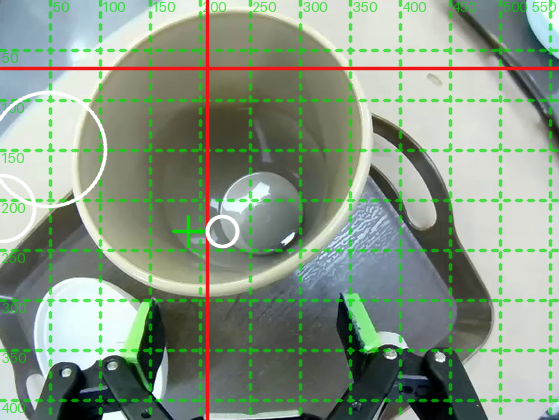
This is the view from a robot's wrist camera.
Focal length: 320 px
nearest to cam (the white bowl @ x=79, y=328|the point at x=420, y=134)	The white bowl @ x=79, y=328
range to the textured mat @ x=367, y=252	0.24 meters
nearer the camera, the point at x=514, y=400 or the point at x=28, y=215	The point at x=514, y=400
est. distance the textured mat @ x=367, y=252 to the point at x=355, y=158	0.16 meters
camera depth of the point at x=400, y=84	0.26 meters
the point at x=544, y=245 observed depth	0.23 meters
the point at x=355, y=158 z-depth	0.09 meters
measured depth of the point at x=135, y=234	0.11 meters
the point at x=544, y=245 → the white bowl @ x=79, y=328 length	0.42 meters
